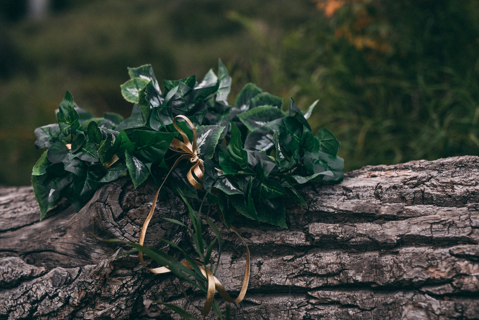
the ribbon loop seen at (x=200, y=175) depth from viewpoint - 25.2 cm
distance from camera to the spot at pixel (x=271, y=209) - 26.2 cm
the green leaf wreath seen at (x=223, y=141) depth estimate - 29.2 cm
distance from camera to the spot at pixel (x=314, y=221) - 27.3 cm
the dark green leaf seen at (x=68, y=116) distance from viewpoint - 28.7 cm
